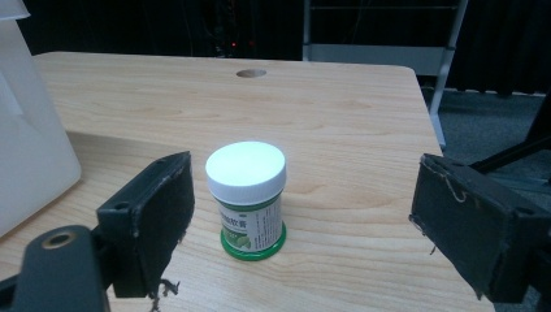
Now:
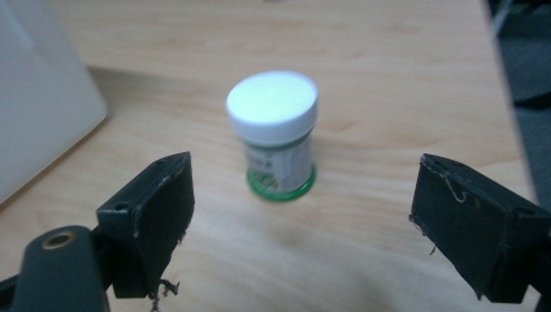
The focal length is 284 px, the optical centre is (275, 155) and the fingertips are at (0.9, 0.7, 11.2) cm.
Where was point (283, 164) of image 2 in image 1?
[256, 224]
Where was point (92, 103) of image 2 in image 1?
[68, 166]
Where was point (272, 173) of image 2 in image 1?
[245, 233]
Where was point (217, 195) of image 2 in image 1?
[191, 256]
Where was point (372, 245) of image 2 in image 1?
[341, 299]
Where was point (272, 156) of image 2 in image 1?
[245, 216]
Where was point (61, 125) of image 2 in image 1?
[33, 187]
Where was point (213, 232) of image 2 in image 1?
[186, 294]
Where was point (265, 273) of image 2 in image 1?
out of view
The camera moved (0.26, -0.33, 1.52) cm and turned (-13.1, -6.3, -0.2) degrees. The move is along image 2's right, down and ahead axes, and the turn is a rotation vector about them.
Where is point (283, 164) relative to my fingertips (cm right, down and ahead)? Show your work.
In image 1: (256, 224)
Lens distortion: small
Without the rotation = (256, 224) rotated by (13.1, 6.3, 0.2) degrees = (287, 158)
Parallax in y = 158 - 164 = -6 px, too small to triangulate
Estimated depth ~ 13.2 cm
Right of the camera = (x - centre x) * depth / focal length = (283 - 275) * 13.2 / 284 = 0.4 cm
Down from the camera = (y - centre y) * depth / focal length = (164 - 155) * 13.2 / 284 = 0.4 cm
Offset = (right, down, depth) - fingertips = (0.4, 0.4, 13.2) - (0.9, 0.7, 11.2) = (-0.5, -0.3, 2.0) cm
Between the fingers? no
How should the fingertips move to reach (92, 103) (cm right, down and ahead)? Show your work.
In image 1: (68, 166)
Lens distortion: small, but the parallax is too slight for a reliable depth
Estimated depth ~ 19.8 cm
Right of the camera = (x - centre x) * depth / focal length = (92 - 275) * 19.8 / 284 = -12.8 cm
Down from the camera = (y - centre y) * depth / focal length = (103 - 155) * 19.8 / 284 = -3.6 cm
Offset = (right, down, depth) - fingertips = (-12.8, -3.6, 19.8) - (0.9, 0.7, 11.2) = (-13.7, -4.3, 8.6) cm
Between the fingers? no
